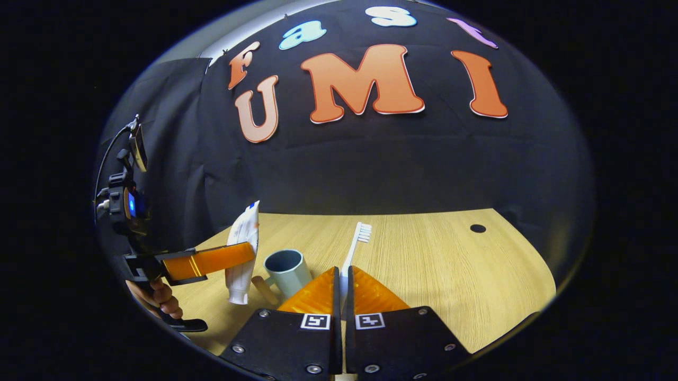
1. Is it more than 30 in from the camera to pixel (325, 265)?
no
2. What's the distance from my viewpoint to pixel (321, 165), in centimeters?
59.0 cm
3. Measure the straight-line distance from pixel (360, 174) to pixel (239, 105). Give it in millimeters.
683 mm
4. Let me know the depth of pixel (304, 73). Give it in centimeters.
43.1 cm
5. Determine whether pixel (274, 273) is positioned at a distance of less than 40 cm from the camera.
yes
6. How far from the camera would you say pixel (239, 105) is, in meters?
0.577 m
